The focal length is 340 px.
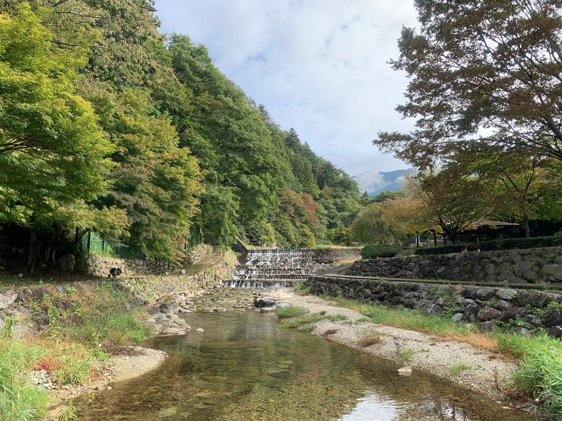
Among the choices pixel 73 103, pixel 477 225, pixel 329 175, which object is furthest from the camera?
pixel 329 175

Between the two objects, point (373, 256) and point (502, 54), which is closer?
point (502, 54)

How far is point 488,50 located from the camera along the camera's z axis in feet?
36.6

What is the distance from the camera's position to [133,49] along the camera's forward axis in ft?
40.5

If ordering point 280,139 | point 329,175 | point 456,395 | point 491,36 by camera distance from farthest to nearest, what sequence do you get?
point 329,175 > point 280,139 > point 491,36 > point 456,395

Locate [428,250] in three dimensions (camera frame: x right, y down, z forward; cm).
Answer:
(808, 218, 1851)

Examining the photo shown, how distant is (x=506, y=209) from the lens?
43.7 ft

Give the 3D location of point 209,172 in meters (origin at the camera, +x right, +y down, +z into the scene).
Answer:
(-4.63, -2.45, 21.96)

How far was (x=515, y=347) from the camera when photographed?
21.7ft

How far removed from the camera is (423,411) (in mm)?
5014

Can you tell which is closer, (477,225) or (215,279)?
(477,225)

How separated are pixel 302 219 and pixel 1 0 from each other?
48.6 metres

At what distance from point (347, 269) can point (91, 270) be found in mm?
17084

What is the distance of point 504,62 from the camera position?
10563mm

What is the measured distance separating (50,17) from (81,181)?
6.78 metres

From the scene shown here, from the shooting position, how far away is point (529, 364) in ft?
16.9

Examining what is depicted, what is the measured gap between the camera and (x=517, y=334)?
7.39 meters

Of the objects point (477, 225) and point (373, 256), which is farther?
point (373, 256)

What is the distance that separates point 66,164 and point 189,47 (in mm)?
21431

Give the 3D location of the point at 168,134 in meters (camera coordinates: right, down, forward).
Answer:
(-5.47, -3.71, 16.44)

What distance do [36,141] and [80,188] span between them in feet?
4.69

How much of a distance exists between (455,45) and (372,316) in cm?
970

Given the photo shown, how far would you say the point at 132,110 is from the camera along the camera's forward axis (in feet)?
48.4
